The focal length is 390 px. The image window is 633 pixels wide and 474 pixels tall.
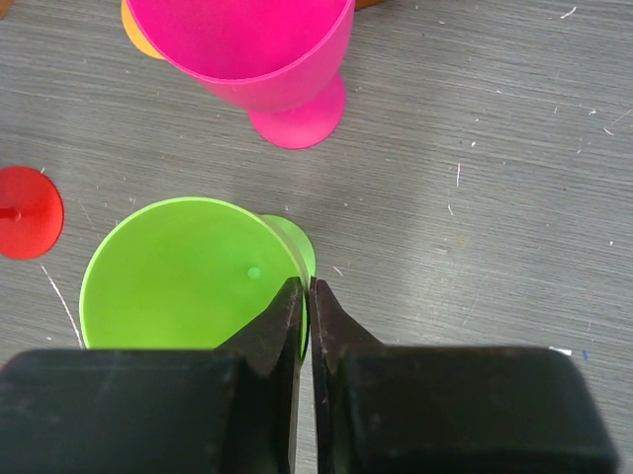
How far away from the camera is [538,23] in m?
0.275

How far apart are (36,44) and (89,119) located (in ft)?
0.235

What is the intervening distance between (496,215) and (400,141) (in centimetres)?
9.0

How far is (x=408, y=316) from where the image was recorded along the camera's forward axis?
294 millimetres

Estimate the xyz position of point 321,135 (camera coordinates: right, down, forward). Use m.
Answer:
(0.008, -0.078, 0.288)

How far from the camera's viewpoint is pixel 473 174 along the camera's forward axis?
0.285 meters

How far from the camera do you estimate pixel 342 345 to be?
83 millimetres

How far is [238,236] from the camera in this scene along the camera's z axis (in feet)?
0.599

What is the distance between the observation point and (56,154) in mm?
305

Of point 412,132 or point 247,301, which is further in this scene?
point 412,132

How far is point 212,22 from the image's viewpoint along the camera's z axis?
17.9cm

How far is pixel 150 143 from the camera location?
0.982ft

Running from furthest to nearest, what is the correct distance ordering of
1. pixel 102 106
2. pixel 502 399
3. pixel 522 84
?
pixel 102 106, pixel 522 84, pixel 502 399

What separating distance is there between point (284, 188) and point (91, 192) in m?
0.154

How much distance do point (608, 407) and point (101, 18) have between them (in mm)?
485

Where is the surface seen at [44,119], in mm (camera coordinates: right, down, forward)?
(-211, -96, 304)

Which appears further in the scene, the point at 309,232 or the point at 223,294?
the point at 309,232

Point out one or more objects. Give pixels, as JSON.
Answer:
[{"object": "bright green plastic wine glass", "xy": [188, 272]}]
